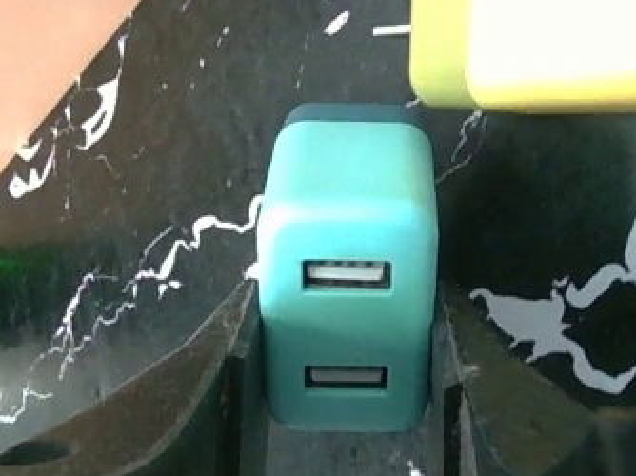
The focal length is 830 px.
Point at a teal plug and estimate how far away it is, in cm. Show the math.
Pixel: (347, 231)
Opposite edges: (258, 268), (435, 268)
Span in pixels = 435 - 258 = 177 px
Physical span ~ 2.6 cm
Depth = focal length * physical span / span in pixels = 830 * 2.6 / 177 = 12.2 cm
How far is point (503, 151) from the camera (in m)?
0.156
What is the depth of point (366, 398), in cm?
12.9
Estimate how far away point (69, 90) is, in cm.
26.1
